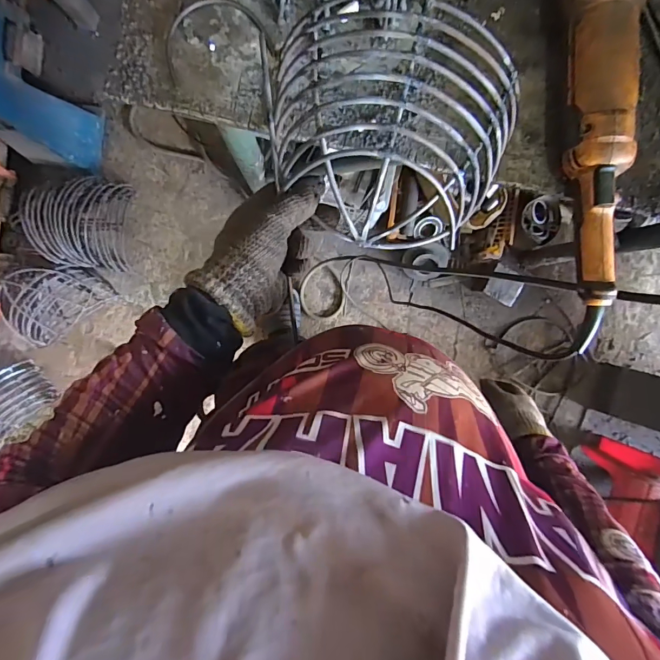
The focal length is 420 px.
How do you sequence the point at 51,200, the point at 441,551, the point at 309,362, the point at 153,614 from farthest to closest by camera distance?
the point at 51,200 > the point at 309,362 > the point at 441,551 > the point at 153,614

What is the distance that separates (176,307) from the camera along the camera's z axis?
338mm

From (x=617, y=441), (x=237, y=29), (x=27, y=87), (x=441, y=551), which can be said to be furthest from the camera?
(x=617, y=441)

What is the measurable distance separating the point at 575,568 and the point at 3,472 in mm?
345

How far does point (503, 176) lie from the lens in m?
0.42

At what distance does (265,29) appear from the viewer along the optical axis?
39.7 centimetres

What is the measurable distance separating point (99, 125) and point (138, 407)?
4.172ft

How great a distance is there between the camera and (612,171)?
1.214 feet

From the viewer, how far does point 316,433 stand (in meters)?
0.27

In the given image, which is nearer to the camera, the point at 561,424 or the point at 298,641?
the point at 298,641

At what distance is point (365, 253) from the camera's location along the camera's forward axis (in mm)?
1244

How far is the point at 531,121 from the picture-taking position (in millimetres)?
415

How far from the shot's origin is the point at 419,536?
19.4cm

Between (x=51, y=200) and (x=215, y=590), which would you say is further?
(x=51, y=200)

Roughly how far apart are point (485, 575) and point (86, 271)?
4.431 feet

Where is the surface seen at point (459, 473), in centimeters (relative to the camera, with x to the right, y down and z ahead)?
(8.2, 8.9, 27.1)

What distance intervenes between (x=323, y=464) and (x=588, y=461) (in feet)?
4.60

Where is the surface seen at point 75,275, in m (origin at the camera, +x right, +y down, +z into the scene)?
(-0.727, -0.163, 1.219)

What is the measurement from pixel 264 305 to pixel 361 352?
100mm

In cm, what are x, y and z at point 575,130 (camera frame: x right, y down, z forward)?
(23.4, -19.1, 37.4)

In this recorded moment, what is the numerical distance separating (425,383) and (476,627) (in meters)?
0.17

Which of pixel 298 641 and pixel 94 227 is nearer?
pixel 298 641

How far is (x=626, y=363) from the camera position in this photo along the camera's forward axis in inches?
51.95
